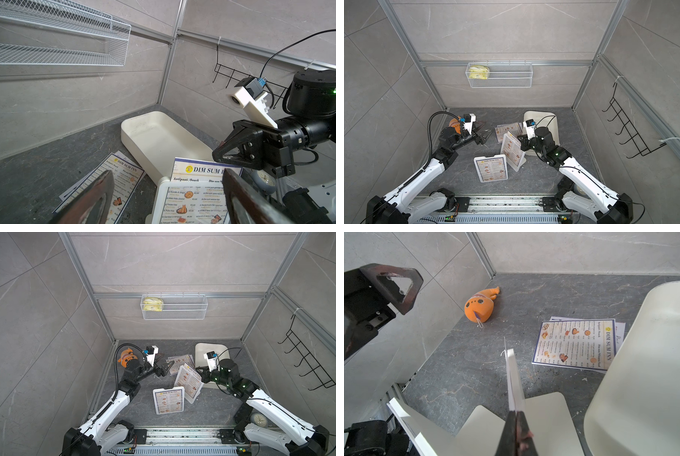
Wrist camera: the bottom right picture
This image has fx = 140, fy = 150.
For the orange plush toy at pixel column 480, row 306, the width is 93 mm.
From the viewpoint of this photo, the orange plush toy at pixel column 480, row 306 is 523 mm away.
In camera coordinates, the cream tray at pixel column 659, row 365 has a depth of 281 mm.
